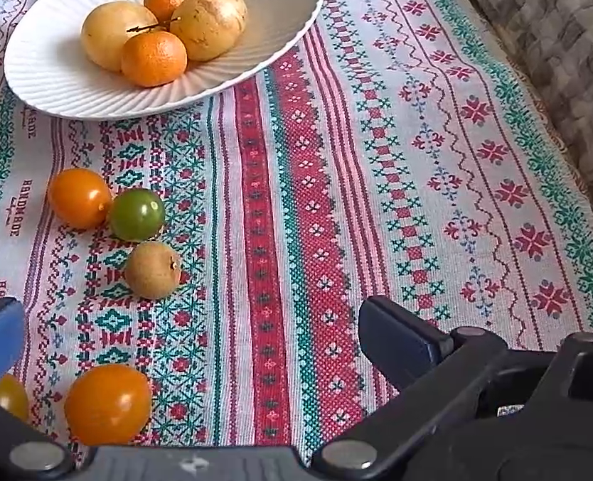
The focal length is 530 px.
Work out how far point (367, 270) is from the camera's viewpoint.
0.230m.
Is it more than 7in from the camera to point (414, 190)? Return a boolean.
True
